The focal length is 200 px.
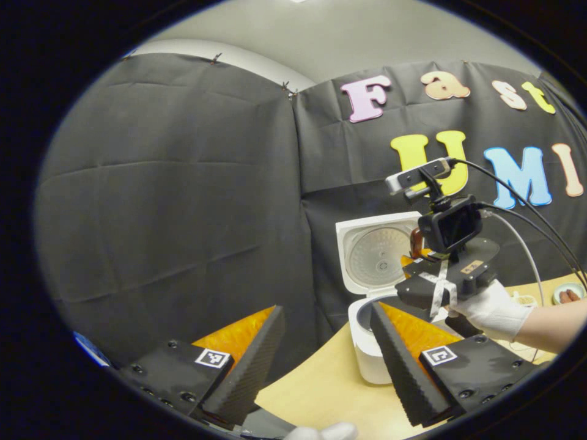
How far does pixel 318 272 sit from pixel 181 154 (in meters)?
0.902

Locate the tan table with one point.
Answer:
(324, 391)

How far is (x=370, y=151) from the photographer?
80.4cm

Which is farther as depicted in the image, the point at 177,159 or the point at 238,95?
the point at 238,95

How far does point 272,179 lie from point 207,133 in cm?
38.9

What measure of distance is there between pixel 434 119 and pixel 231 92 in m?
0.969

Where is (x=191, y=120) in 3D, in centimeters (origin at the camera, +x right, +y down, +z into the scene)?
(-43.1, -44.6, 61.5)

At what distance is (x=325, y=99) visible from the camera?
0.929 metres

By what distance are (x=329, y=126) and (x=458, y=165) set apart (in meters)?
0.680

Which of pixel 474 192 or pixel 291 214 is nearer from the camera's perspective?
pixel 474 192

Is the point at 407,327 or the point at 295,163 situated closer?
the point at 407,327

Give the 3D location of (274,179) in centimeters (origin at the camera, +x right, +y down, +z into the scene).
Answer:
(-9.2, -21.4, 90.5)

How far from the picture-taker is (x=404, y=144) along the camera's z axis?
27.10 inches

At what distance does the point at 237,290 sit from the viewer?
0.702m

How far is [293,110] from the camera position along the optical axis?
1.058 metres

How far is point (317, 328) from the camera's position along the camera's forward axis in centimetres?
95.8

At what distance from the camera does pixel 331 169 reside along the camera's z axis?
92.8 centimetres

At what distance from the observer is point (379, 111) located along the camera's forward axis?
2.482 ft
